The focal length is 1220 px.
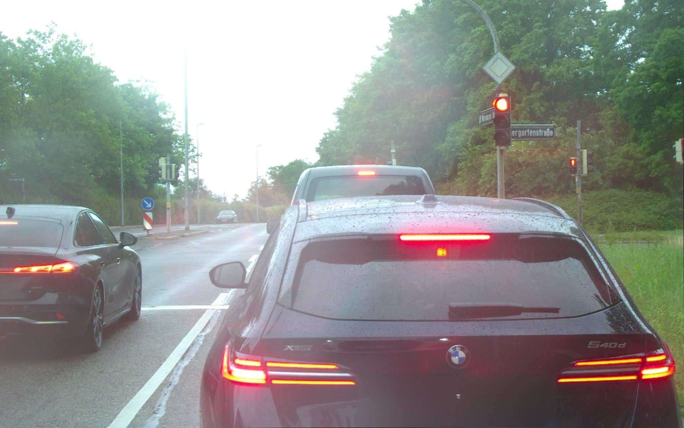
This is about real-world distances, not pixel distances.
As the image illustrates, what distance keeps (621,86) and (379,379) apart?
56665 mm

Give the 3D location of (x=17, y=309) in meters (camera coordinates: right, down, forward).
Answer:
(-2.91, 0.89, 11.02)

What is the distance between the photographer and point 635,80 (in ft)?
163

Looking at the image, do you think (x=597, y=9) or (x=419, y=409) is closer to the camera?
(x=419, y=409)

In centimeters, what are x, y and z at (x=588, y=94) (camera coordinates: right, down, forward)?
(1270, -583, 6234)

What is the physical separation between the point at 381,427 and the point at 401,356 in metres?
0.25

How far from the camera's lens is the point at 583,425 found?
4.09 metres

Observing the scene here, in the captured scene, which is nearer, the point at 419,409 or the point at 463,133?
the point at 419,409

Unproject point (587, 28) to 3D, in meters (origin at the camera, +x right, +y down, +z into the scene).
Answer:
(11.93, -8.66, 58.75)

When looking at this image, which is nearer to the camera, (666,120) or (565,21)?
(666,120)

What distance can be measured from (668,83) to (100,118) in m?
42.1

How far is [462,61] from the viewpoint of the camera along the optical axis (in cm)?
6167

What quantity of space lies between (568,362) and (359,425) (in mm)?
756

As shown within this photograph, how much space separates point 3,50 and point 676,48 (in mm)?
40005

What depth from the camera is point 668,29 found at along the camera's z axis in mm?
52209

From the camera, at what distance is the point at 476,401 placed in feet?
13.7

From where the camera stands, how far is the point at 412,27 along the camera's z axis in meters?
69.0

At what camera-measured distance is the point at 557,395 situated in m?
4.19

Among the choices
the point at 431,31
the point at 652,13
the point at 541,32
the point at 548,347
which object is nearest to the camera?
the point at 548,347

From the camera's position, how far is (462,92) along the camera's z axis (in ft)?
218

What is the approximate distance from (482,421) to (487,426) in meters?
0.05

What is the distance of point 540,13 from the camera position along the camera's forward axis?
195ft

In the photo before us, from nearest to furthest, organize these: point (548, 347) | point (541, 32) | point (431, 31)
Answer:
1. point (548, 347)
2. point (541, 32)
3. point (431, 31)
